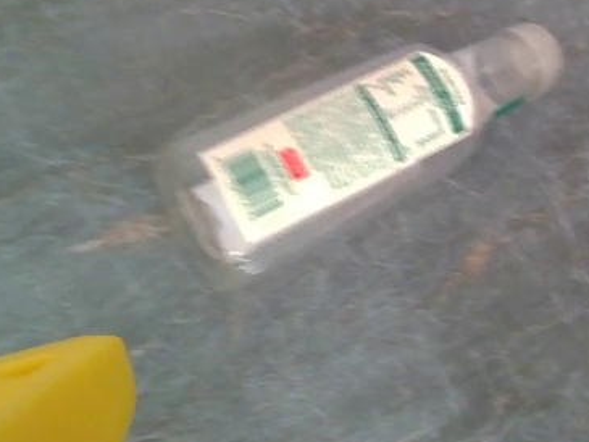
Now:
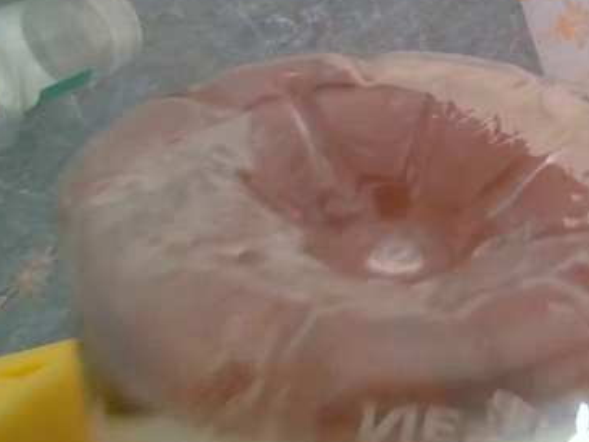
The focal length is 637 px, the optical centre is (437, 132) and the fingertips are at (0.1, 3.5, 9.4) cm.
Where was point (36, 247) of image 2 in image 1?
[478, 237]
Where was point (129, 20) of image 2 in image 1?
[553, 52]
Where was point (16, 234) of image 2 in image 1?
[466, 225]
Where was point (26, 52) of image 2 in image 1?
[477, 82]
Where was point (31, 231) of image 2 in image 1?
[475, 223]
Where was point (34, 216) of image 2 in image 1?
[477, 212]
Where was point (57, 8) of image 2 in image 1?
[498, 46]
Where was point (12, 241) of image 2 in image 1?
[463, 229]
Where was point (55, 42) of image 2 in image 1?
[495, 74]
